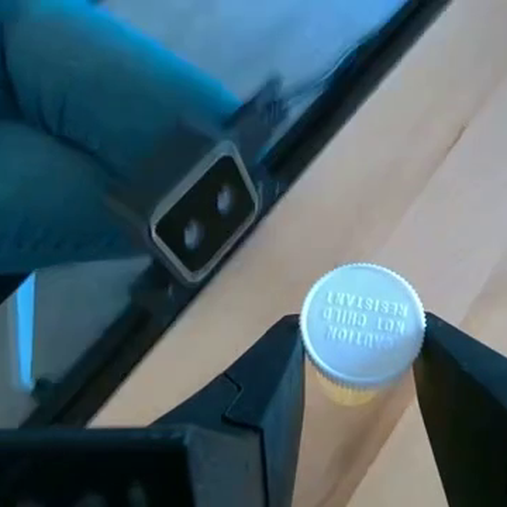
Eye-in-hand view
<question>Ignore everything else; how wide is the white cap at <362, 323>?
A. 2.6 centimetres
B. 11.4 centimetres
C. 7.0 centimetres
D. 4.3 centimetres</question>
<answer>A</answer>
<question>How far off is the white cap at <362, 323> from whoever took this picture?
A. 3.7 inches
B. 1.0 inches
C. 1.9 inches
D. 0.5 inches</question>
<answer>A</answer>
